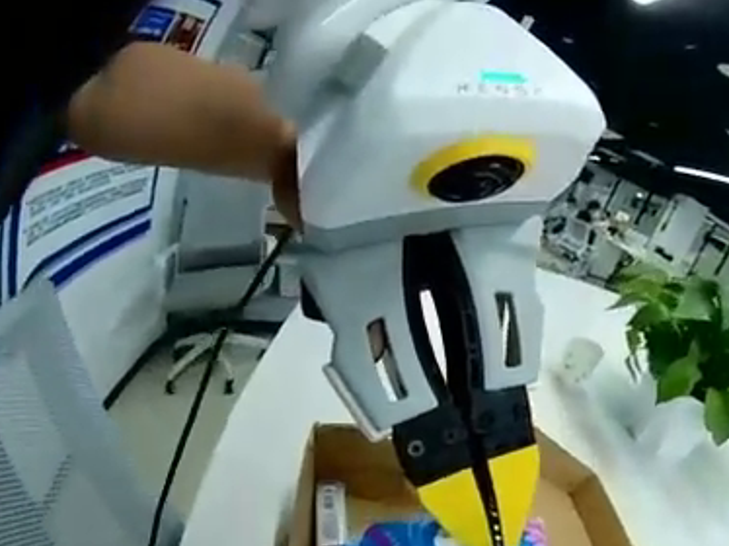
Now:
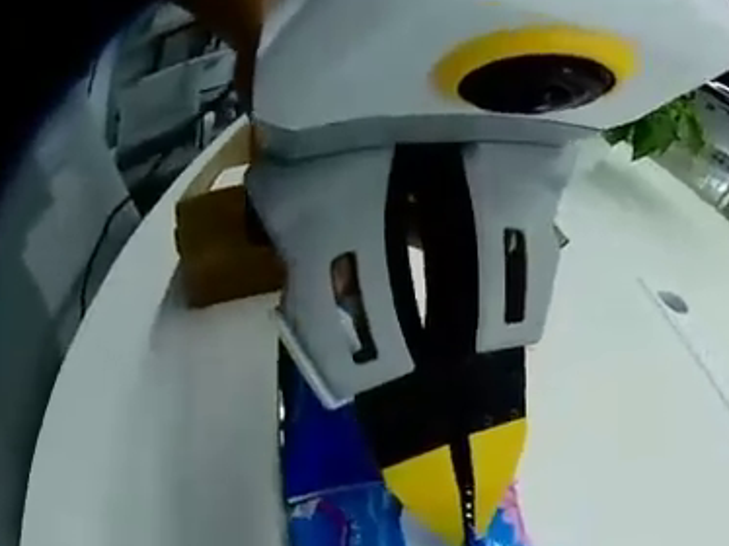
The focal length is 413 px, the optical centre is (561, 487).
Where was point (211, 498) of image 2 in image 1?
out of view
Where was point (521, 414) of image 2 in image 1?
moved
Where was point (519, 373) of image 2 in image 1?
moved
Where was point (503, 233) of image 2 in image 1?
moved
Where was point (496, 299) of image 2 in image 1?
moved
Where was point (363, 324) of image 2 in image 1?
moved
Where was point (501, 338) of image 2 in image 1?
moved
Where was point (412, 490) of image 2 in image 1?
moved
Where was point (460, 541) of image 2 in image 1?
moved
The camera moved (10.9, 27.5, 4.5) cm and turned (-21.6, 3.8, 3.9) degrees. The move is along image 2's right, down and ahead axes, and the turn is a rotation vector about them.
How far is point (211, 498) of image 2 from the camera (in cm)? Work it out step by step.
Match in image 1: out of view, so can't triangulate
Depth ≈ 14.9 cm
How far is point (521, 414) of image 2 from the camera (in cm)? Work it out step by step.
Match in image 1: it moved, so can't triangulate
Depth ≈ 11.9 cm
